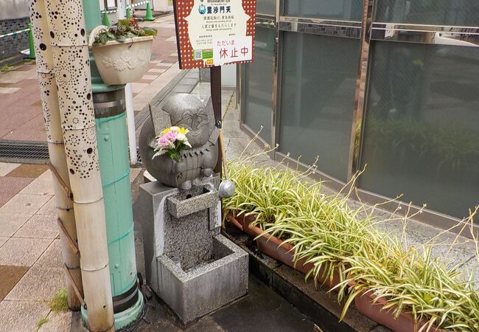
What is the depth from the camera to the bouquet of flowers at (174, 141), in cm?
357.0
